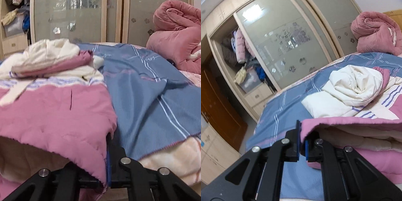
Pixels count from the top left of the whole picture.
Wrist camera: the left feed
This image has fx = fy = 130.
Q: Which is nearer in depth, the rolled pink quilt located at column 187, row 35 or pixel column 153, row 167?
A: pixel column 153, row 167
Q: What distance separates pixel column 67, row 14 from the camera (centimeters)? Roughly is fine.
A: 102 cm
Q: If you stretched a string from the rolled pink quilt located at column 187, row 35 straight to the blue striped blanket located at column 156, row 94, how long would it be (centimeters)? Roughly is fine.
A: 62 cm
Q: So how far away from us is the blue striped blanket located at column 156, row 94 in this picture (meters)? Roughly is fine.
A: 0.28 m
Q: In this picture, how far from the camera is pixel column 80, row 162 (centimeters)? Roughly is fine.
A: 7 cm
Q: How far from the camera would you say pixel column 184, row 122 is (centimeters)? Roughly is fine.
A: 24 cm
